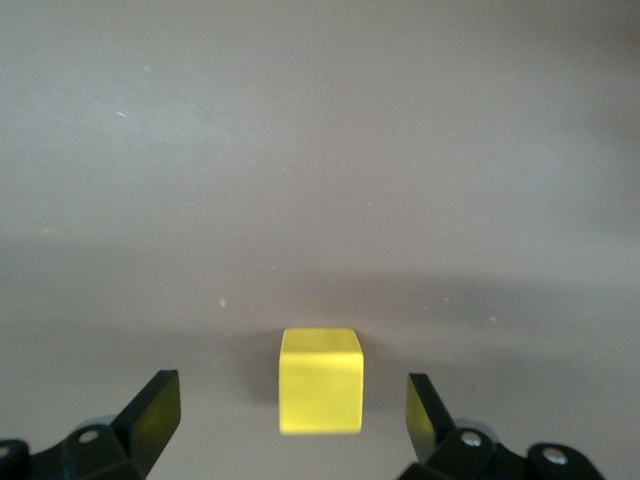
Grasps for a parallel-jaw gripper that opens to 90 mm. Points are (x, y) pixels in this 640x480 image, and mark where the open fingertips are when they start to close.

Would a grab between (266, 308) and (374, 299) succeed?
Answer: No

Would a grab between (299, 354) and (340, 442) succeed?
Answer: No

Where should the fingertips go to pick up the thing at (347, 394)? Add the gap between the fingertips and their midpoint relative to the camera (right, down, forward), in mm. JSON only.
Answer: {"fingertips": [[267, 373], [374, 373]], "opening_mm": 71, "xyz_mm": [-1, 87, 256]}

